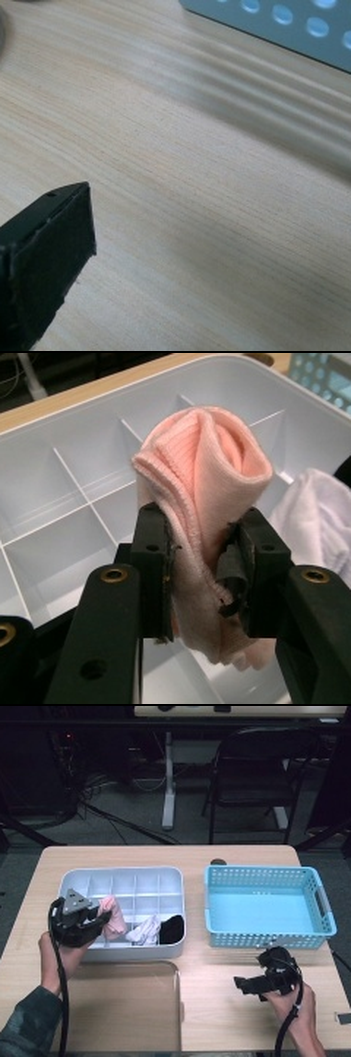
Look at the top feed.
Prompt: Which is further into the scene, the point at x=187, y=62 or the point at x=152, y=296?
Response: The point at x=187, y=62 sits farther back.

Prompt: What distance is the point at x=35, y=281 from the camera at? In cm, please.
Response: I'd say 6.7 cm.

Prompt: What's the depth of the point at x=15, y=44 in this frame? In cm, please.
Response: It's roughly 18.6 cm from the lens.

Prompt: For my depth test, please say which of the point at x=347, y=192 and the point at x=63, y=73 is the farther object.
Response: I think the point at x=63, y=73.

